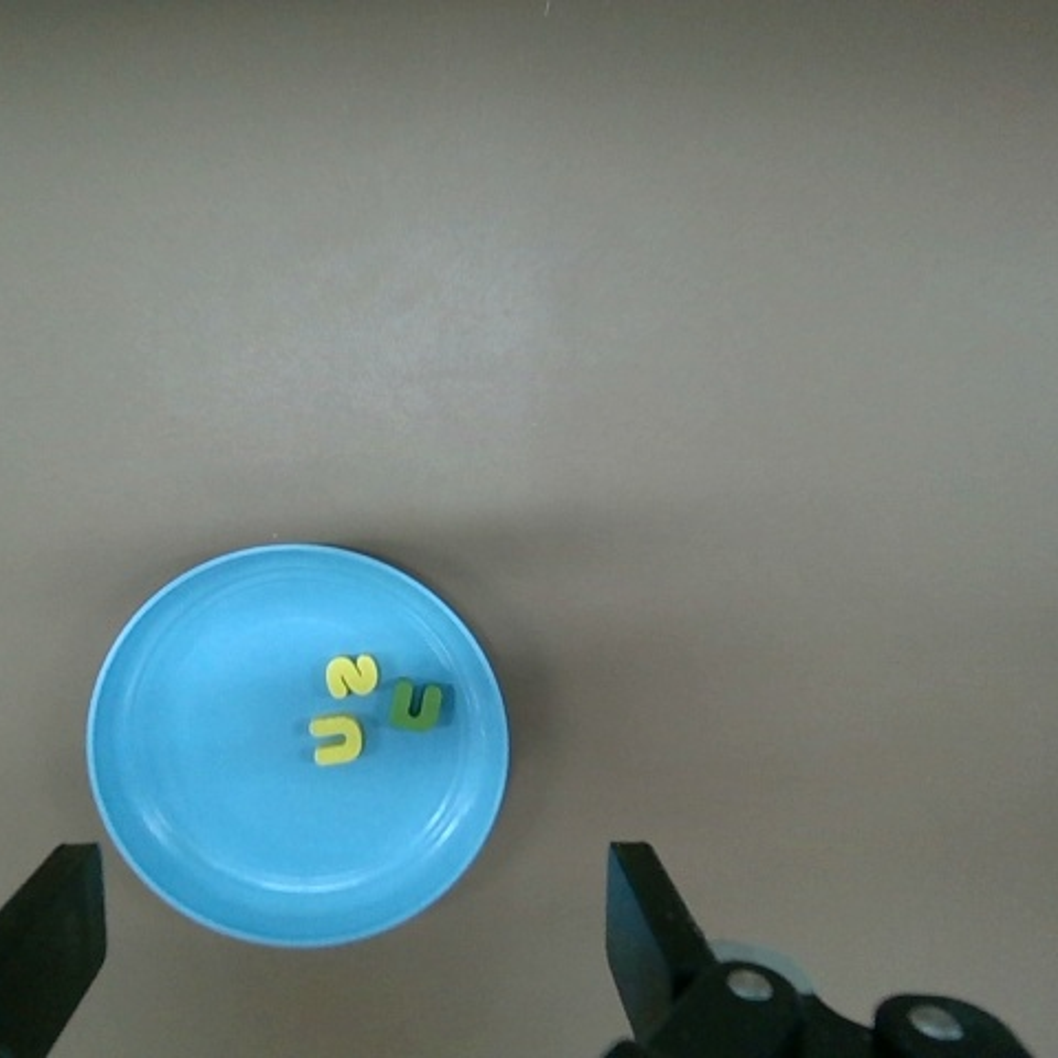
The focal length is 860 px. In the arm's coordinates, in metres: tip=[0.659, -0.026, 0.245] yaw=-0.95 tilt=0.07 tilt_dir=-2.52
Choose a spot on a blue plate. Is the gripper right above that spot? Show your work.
Blue plate: at (197, 805)
Going straight down, the gripper lands at: (390, 593)
Offset right in the image ≈ -0.098 m
Offset up in the image ≈ -0.107 m
Image right, in the arm's axes = (cos(yaw), sin(yaw)) = (cos(-0.95), sin(-0.95)) = (0.582, -0.813)
Image up, in the arm's axes = (-sin(yaw), cos(yaw)) = (0.813, 0.582)
Move = offset right × image right + offset up × image up = -0.098 × (0.582, -0.813) + (-0.107) × (0.813, 0.582) = (-0.144, 0.017) m
New position = tip + move = (0.659, -0.026) + (-0.144, 0.017) = (0.515, -0.009) m
Length of the move = √((-0.144)² + 0.017²) = 0.145 m
Lined up (within 0.02 m)? 0.145 ≥ 0.02, so no
